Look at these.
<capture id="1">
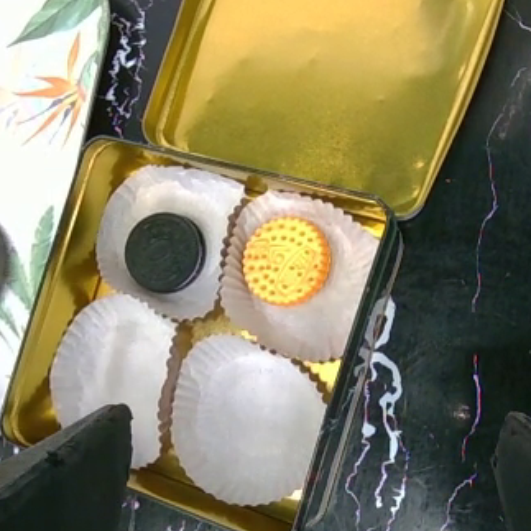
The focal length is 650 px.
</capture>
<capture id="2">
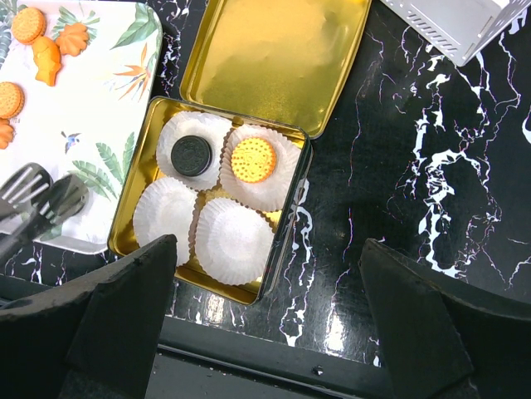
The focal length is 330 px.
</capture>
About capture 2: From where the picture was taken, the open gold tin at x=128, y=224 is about 35.2cm away.
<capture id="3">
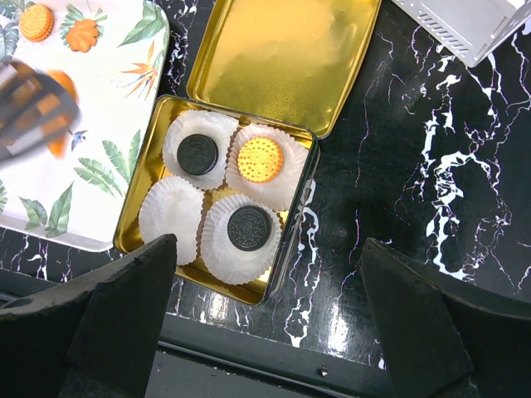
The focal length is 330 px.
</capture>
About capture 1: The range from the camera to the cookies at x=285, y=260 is 34.0cm.
